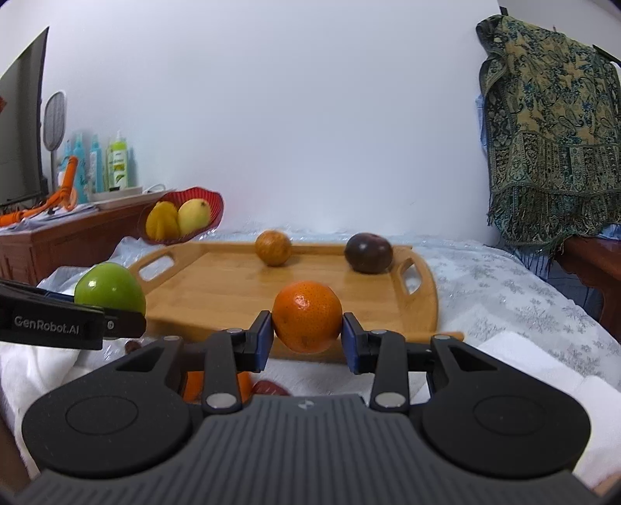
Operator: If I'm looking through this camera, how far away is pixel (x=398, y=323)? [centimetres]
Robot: Close to 25.2 centimetres.
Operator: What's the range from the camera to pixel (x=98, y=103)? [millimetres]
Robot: 823 millimetres, roughly.
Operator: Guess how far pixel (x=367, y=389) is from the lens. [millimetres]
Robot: It's roughly 189 millimetres from the lens.
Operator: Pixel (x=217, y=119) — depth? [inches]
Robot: About 30.4 inches.
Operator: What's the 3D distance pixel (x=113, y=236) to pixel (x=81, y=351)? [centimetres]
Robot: Somewhere around 44.9 centimetres.
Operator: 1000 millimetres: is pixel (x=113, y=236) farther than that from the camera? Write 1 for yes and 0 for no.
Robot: 0
